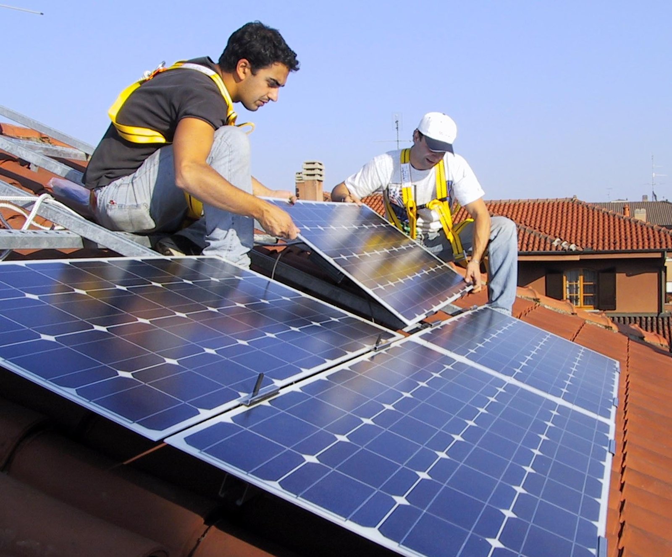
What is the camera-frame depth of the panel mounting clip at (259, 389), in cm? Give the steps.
Opposite edges: (263, 373), (241, 404)
Physical size across the line of sight ≈ 12.3 cm
Apparent size = √((263 − 241)² + (404 − 373)²) = 38 px
Focal length ≈ 690 px
Distance from the camera = focal length × physical size / apparent size = 690 × 12.3 / 38 = 223.3 cm
